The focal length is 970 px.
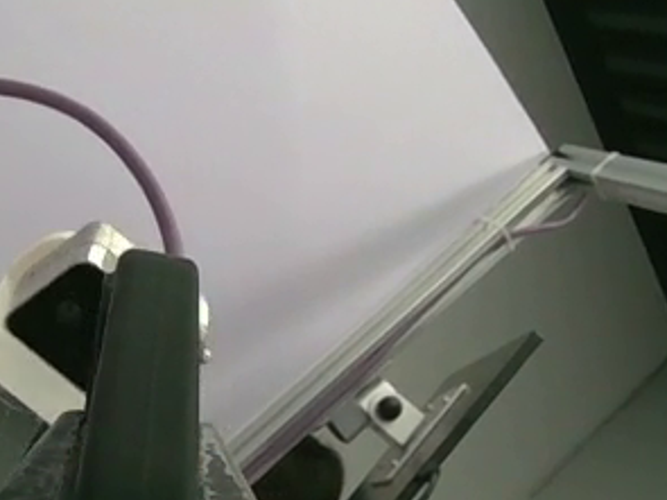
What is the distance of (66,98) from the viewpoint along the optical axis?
754 mm

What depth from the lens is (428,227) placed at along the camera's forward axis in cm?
94.7

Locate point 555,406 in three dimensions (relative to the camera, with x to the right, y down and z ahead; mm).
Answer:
(700, 507, 3268)

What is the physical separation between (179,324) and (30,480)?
0.026m

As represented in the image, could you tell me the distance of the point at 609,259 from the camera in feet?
10.630

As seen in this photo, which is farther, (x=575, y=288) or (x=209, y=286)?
(x=575, y=288)

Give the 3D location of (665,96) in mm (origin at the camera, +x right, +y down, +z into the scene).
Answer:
(879, -413, 2780)

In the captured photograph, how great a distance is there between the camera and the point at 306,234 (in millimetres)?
886

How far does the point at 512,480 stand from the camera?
325.8 cm

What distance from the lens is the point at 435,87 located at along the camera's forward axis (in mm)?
924

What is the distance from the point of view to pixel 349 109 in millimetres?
885

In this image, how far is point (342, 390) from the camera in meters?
0.902

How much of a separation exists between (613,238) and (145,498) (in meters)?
3.261

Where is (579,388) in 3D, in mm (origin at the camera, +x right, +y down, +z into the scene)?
(787, 452, 3307)

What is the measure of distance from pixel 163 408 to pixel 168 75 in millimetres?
718

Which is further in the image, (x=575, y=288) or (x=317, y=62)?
(x=575, y=288)

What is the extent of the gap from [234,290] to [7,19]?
302 millimetres

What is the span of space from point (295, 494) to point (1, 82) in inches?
42.83

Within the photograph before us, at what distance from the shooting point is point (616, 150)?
3038mm

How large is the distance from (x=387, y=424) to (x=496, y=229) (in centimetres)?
21.2
